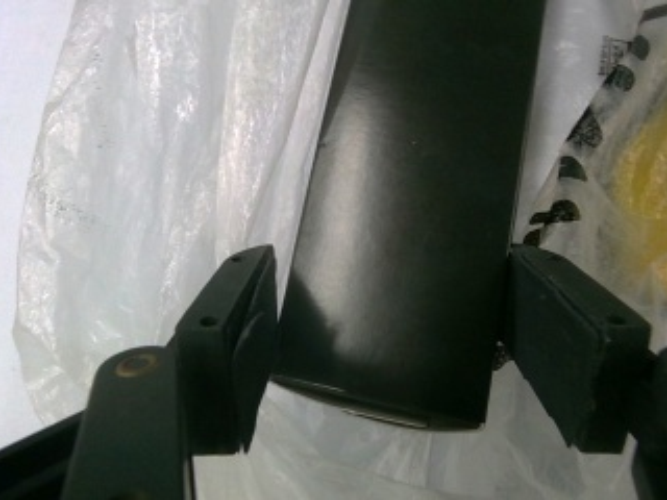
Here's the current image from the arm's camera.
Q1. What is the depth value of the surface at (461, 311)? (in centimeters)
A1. Approximately 8.5 centimeters

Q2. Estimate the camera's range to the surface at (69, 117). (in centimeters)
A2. Approximately 19.3 centimeters

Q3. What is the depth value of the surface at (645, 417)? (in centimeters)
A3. Approximately 6.2 centimeters

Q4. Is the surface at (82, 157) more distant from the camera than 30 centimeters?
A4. Nope

